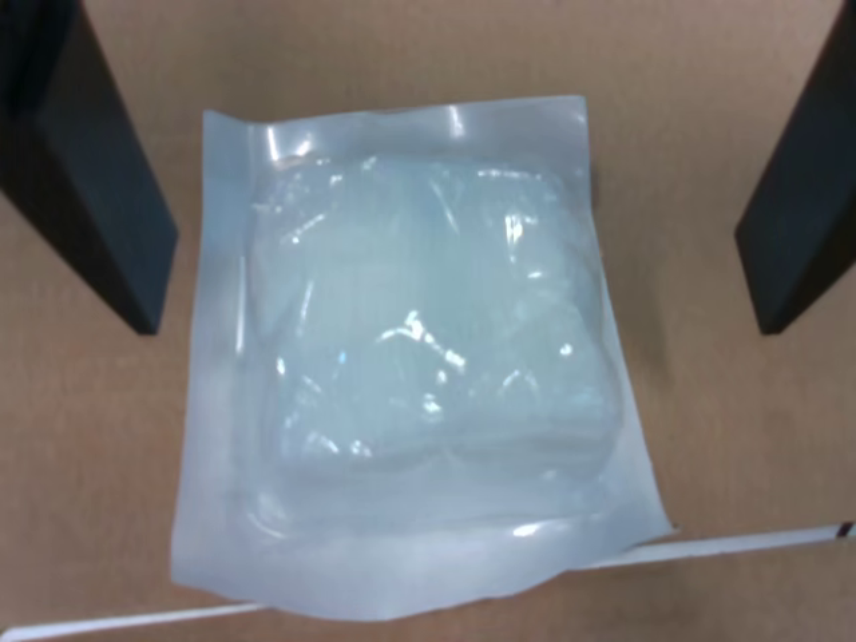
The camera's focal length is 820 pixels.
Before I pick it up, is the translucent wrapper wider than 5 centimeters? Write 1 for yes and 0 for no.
1

